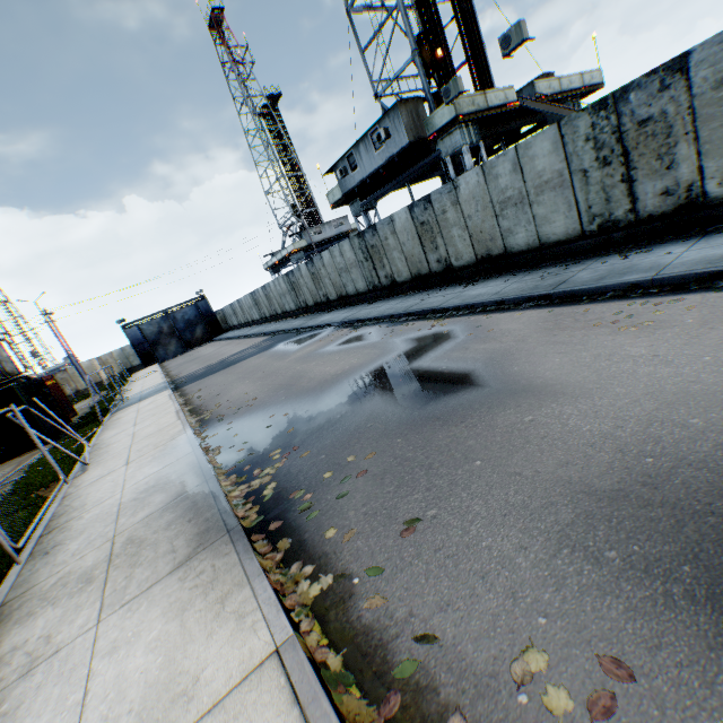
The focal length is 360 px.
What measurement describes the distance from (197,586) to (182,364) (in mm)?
32365

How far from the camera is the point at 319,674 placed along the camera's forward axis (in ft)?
8.02

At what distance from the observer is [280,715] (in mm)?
2111

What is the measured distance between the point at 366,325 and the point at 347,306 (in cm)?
767

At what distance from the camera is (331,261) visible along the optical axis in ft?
68.7

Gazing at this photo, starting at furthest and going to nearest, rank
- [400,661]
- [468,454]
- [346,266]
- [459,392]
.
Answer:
1. [346,266]
2. [459,392]
3. [468,454]
4. [400,661]

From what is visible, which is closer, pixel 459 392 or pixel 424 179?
pixel 459 392

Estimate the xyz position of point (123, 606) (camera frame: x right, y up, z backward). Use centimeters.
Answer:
(-237, -244, -361)

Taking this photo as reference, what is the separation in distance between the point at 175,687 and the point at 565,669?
101 inches

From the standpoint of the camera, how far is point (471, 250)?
12828mm

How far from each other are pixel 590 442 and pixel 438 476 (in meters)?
1.51

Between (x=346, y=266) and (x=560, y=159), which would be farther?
(x=346, y=266)

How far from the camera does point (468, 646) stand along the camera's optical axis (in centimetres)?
225

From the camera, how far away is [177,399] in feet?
49.8

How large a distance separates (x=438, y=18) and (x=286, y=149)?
36.9 meters

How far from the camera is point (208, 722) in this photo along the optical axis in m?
2.23

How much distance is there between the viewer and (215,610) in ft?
10.1

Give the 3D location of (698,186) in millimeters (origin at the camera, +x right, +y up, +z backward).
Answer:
(7051, 3649, -7559)

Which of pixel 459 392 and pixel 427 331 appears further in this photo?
pixel 427 331

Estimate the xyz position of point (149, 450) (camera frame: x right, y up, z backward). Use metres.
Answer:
(-5.11, -2.14, -8.73)

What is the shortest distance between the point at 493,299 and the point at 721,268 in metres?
4.33

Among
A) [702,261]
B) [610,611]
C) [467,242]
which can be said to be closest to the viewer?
[610,611]

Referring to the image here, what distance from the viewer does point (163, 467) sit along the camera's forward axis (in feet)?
23.4
